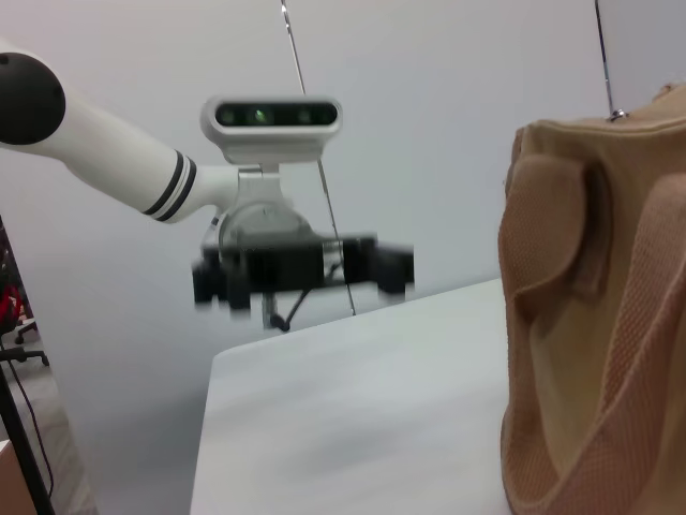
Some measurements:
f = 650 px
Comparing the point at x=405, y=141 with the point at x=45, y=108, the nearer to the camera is the point at x=45, y=108.
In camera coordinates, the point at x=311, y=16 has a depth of 806 mm.
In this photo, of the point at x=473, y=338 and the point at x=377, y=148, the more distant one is the point at x=377, y=148.
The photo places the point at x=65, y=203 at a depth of 800 mm.
